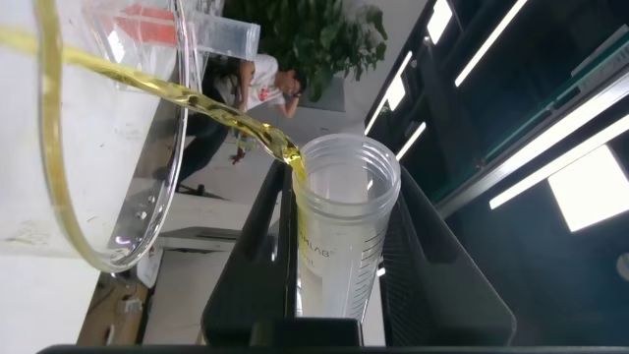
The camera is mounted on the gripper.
Operator: how far away is the point at column 355, row 120 from the point at column 116, row 100
I need it in cm. Round it. Just the number.
Robot: 418
Operator: the point at column 113, row 288 further from lens than the point at column 116, row 100
Robot: Yes.
Operator: Who's closer to the camera, the point at column 355, row 120 or the point at column 314, row 95?
Robot: point at column 314, row 95
Operator: How much farther into the scene does the point at column 505, row 203 lie than the point at column 123, row 339? I need it in cm. Round it. Just the number.
Robot: 100
Operator: From this vantage point, how far off is the point at column 428, row 22? I need it in cm. Round it. Just the number.
Robot: 341
Operator: Let me check the distance from the point at column 113, row 288 to the point at column 314, row 95. I need it in cm. Round it. Just the number.
Robot: 235
Operator: What's the straight distance from the point at column 505, row 203 over to the point at column 428, row 22? I need it in cm. Round it. Just the number.
Robot: 208
